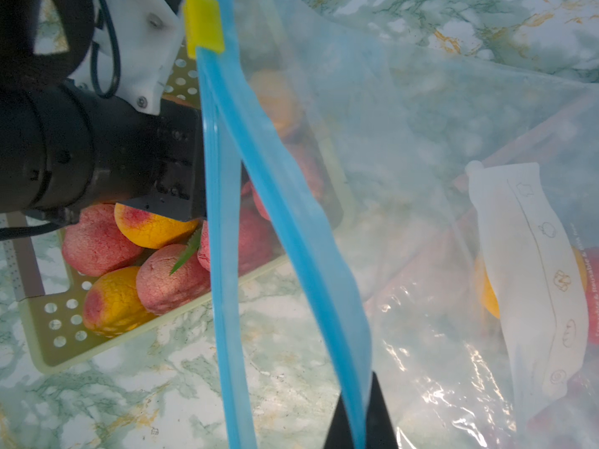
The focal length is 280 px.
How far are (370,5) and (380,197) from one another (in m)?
0.195

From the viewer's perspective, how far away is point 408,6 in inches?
11.09

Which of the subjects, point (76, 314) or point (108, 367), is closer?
point (76, 314)

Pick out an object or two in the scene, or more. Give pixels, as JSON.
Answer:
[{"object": "clear zip-top bag", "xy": [498, 135]}, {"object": "yellow slider", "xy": [202, 22]}]

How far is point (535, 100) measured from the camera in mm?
233

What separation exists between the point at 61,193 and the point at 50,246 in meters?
0.294

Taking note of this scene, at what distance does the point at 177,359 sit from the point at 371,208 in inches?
9.97

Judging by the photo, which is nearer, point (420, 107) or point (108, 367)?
point (420, 107)

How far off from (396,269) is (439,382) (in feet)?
0.337

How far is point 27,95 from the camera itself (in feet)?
0.477

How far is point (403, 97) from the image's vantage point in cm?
27.4

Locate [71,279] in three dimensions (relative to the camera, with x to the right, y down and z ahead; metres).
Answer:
(-0.215, 0.050, 0.316)

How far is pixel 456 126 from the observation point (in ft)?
0.835

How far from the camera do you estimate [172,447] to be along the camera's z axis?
31.7 cm

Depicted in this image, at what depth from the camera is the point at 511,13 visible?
0.813 ft

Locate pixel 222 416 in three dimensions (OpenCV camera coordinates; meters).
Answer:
(-0.075, 0.183, 0.303)

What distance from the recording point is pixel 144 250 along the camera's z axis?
0.336 metres

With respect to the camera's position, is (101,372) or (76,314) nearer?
(76,314)
